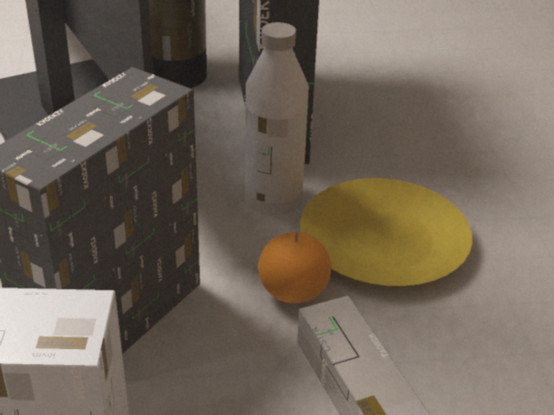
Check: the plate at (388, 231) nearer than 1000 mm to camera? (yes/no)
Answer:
Yes.
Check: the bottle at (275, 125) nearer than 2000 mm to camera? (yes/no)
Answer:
Yes.
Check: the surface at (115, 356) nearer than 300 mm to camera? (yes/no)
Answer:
No.
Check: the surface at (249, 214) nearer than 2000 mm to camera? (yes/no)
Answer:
Yes.
